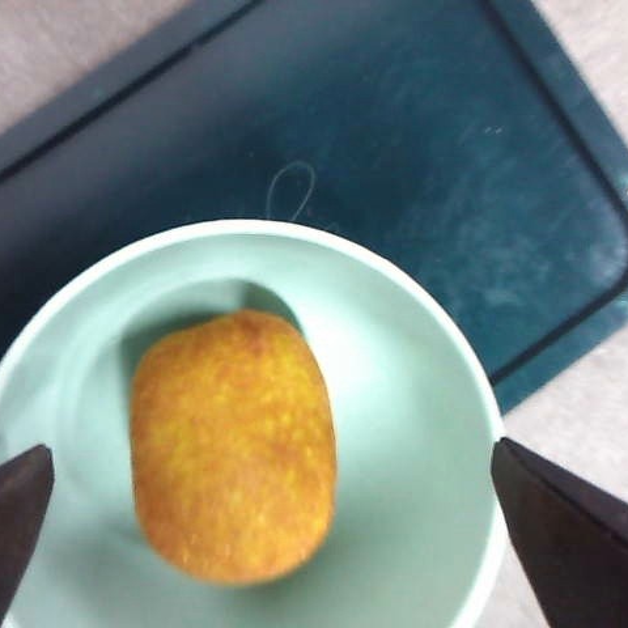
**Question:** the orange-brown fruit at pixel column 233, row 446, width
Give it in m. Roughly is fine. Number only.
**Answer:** 0.05

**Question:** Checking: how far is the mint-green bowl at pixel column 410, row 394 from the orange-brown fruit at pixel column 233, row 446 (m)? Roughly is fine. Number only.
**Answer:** 0.06

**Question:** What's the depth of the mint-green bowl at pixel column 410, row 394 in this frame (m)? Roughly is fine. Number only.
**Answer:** 0.17

